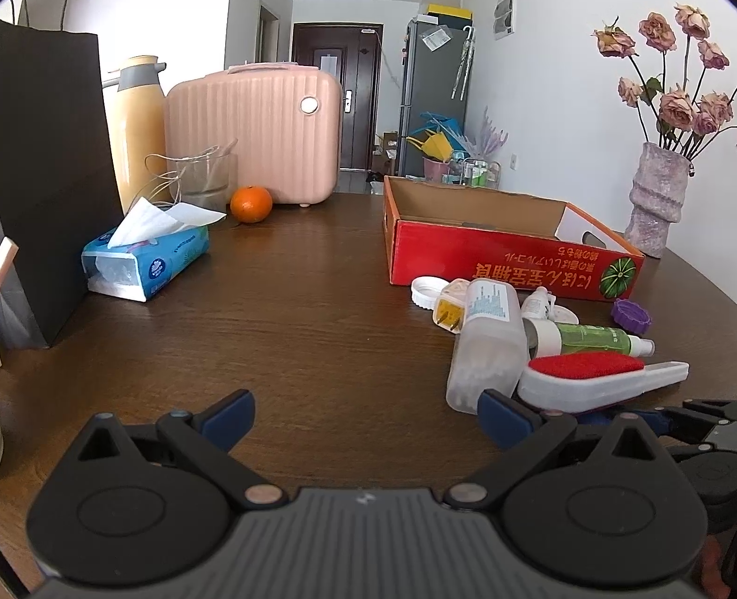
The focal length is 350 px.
If I'm looking through this camera, how far away is the pink case seen at (258, 135), in millimetres? Just the number. -> 493
Please tell me the depth of the surface at (153, 201) as seen from the camera. [millimetres] Just the number. -> 526
Depth reading at the white cap seen at (426, 290), in millimetres? Just the number. -> 331
Compared with the tissue pack seen at (145, 262), is the thermos seen at (136, 130) closer to the camera? -> No
